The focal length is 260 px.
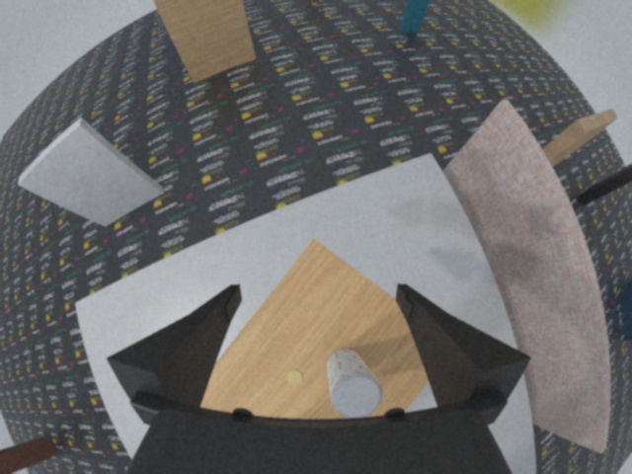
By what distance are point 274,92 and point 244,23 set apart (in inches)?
23.43

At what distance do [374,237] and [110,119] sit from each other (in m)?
2.471

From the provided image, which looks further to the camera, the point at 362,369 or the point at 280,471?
the point at 362,369

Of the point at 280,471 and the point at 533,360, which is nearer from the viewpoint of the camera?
the point at 280,471

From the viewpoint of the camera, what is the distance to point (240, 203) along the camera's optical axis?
134.9cm

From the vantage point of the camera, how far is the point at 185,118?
1.519m

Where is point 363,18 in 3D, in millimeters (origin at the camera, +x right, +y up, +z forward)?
(467, 2133, 1826)

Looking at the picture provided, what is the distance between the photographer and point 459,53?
1718 millimetres

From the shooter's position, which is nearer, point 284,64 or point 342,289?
point 342,289

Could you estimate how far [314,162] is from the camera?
4.608 ft

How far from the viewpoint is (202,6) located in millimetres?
1037

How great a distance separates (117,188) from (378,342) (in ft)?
4.827

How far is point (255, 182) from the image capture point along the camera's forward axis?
137.9 centimetres

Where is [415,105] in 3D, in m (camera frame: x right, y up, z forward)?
(0.687, 0.913, 1.520)

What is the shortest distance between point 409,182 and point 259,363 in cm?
38.5

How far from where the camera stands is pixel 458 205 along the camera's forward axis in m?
0.406

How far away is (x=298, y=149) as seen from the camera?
1427mm
